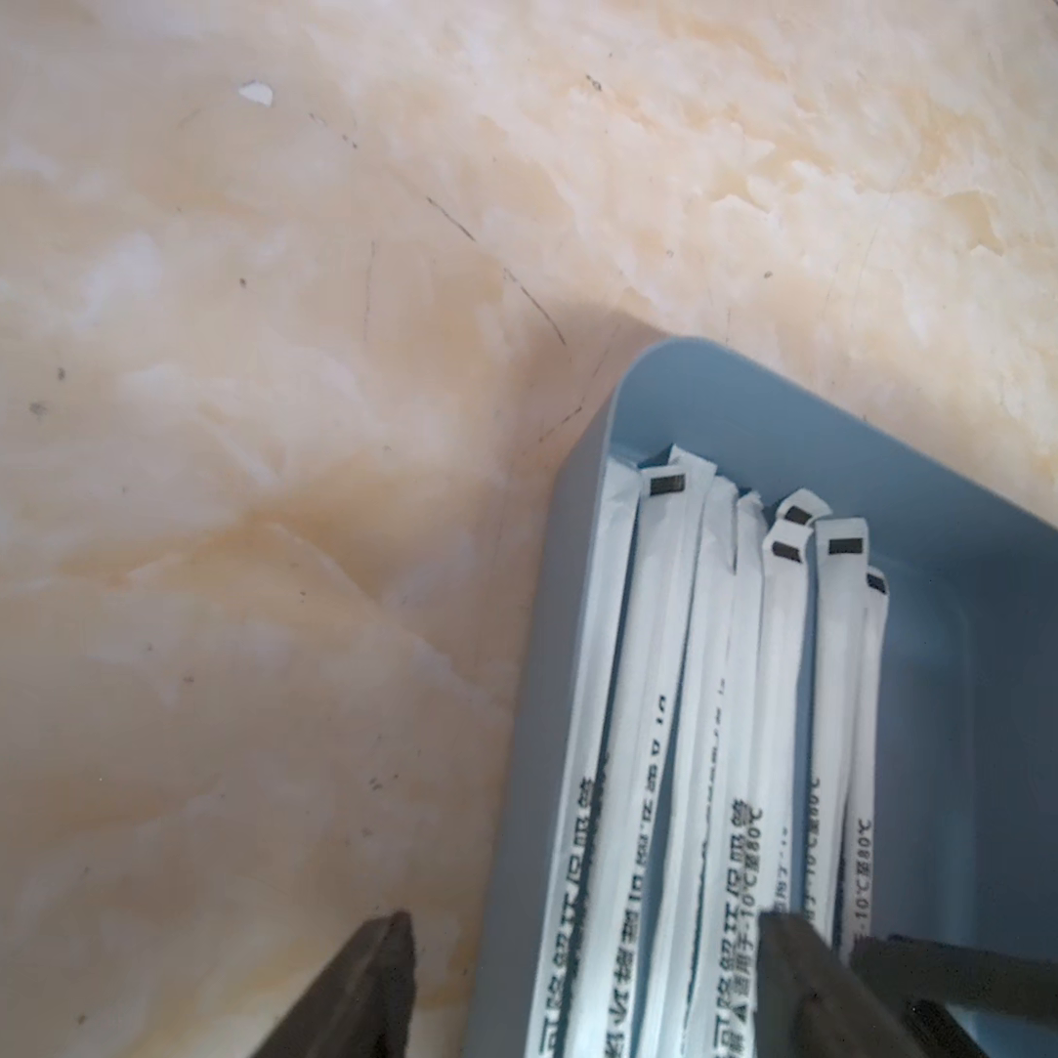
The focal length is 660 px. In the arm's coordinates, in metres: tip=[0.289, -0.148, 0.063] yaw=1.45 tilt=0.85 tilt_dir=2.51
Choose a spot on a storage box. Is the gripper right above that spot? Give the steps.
Storage box: at (995, 740)
Where the gripper would land: (458, 887)
Offset right in the image ≈ 0.183 m
Offset up in the image ≈ 0.029 m
Image right, in the arm's axes = (cos(yaw), sin(yaw)) = (cos(1.45), sin(1.45)) = (0.121, 0.993)
Image up, in the arm's axes = (-sin(yaw), cos(yaw)) = (-0.993, 0.121)
Move = offset right × image right + offset up × image up = 0.183 × (0.121, 0.993) + 0.029 × (-0.993, 0.121) = (-0.007, 0.185) m
Target = tip + move = (0.289, -0.148) + (-0.007, 0.185) = (0.282, 0.037) m
Length of the move = √((-0.007)² + 0.185²) = 0.185 m
Lined up (within 0.02 m)? 0.185 ≥ 0.02, so no
